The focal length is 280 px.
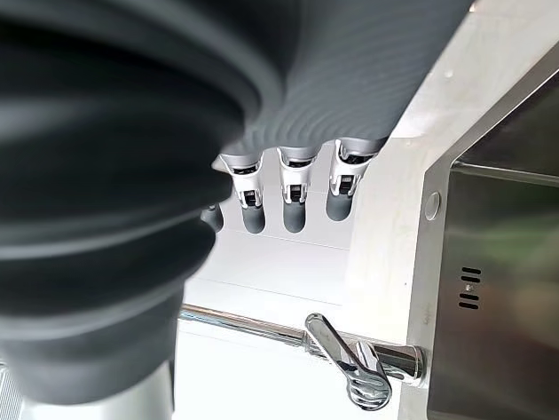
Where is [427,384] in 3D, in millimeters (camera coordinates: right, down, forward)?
(153, 181, 290)

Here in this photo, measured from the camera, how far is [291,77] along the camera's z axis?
71 mm

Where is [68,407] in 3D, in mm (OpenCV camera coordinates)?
(-48, 45, 59)

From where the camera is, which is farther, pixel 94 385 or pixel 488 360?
pixel 488 360

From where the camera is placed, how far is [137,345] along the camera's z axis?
61 millimetres

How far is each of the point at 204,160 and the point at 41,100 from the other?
1.21 inches

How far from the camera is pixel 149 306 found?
2.34 inches

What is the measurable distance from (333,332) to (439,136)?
1.383 feet

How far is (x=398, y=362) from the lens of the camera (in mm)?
291

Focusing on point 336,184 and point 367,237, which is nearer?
point 336,184

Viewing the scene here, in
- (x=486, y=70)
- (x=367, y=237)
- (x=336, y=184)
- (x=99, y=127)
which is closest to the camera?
(x=99, y=127)

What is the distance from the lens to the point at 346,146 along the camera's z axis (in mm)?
117

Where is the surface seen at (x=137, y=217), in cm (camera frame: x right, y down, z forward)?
(-2.8, 0.1, 5.3)

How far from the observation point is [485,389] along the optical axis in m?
0.285

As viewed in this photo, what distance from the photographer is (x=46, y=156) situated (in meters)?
0.044

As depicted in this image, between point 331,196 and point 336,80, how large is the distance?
10.2 cm

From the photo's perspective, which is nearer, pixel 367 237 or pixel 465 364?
pixel 465 364

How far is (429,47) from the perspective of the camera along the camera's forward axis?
0.226ft

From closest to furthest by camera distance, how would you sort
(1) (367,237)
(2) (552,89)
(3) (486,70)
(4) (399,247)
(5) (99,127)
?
(5) (99,127) < (2) (552,89) < (3) (486,70) < (4) (399,247) < (1) (367,237)

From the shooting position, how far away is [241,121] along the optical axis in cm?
7.4

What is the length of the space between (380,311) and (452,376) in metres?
0.255

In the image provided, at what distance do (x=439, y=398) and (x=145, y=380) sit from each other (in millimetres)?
328

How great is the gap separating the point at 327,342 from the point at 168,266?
0.236m
